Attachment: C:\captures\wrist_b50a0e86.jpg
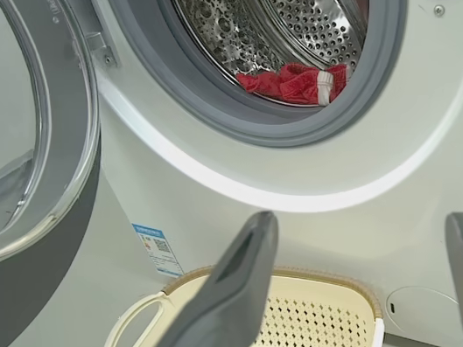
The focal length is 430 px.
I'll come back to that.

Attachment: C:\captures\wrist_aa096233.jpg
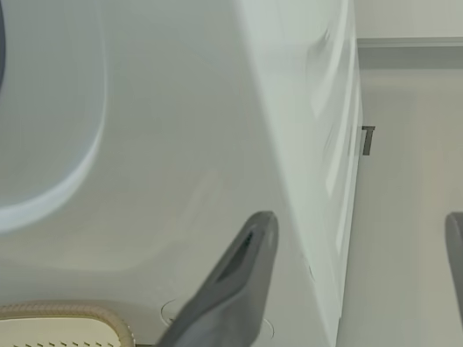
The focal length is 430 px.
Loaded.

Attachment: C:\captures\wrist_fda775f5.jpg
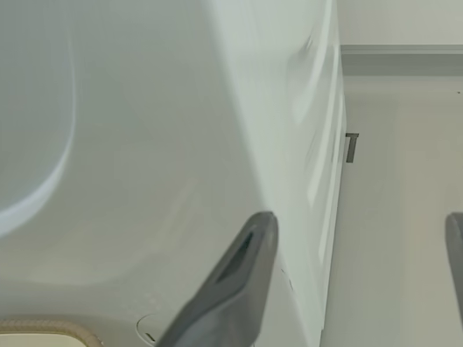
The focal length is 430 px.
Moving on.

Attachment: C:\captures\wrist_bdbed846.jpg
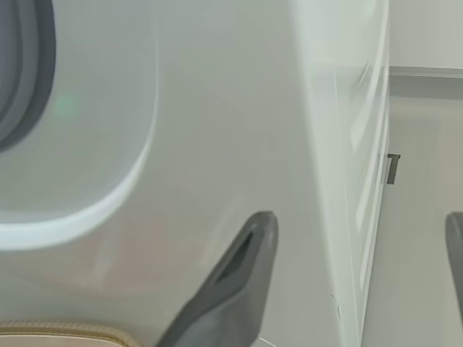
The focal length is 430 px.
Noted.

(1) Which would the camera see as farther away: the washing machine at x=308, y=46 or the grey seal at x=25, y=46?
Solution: grey seal
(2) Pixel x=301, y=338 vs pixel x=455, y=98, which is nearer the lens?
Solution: pixel x=301, y=338
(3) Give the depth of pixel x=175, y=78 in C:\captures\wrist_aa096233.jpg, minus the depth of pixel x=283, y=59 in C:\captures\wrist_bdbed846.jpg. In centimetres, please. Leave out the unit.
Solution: 4.3
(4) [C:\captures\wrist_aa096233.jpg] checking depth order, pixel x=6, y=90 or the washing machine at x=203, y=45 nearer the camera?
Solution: washing machine at x=203, y=45
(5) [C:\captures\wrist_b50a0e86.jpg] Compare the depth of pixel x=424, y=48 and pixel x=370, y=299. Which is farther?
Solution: pixel x=370, y=299
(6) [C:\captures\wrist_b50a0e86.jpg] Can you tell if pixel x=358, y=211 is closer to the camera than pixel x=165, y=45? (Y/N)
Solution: Y
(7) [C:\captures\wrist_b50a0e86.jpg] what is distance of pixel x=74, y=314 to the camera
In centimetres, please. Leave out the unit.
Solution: 79.9
